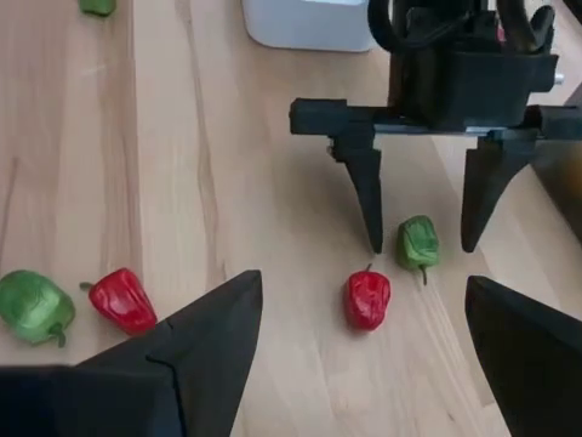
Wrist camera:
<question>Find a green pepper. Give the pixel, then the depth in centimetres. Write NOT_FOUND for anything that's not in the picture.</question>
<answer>(417,244), 26.1 centimetres</answer>
